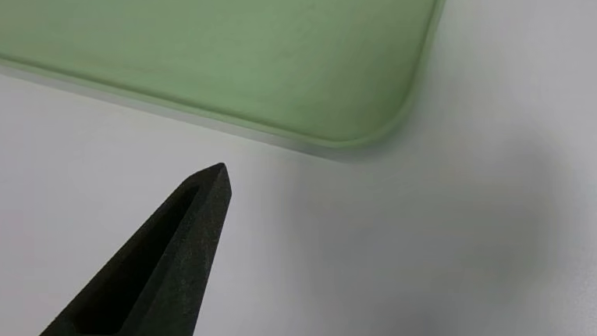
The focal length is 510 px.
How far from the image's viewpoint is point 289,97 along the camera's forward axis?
0.247m

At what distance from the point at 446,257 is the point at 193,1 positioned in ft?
0.598

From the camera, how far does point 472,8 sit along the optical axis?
226 millimetres

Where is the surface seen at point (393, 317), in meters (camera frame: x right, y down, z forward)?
(0.041, 0.064, 0.211)

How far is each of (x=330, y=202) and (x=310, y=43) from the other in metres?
0.078

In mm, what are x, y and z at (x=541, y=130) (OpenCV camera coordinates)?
(104, -17, 205)

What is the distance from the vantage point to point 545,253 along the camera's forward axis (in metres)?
0.194

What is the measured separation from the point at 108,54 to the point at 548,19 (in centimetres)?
22.2

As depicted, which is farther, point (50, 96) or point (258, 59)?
point (50, 96)

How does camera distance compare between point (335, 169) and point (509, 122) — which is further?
point (335, 169)

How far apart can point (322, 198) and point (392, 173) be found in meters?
0.034

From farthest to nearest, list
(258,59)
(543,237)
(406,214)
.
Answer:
1. (258,59)
2. (406,214)
3. (543,237)

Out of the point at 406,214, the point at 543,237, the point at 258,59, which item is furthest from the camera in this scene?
the point at 258,59

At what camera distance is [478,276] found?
0.202m

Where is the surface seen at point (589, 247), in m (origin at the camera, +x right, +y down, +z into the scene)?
(0.118, 0.032, 0.189)

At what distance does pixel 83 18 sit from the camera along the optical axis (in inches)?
11.80

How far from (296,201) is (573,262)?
123 mm

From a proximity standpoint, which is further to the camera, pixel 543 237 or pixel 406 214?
pixel 406 214

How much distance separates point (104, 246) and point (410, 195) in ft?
0.511

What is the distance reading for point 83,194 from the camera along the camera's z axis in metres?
0.280

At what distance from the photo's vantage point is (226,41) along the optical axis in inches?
10.44

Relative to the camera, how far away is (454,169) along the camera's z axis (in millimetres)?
214

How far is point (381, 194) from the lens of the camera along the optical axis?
22.4 centimetres
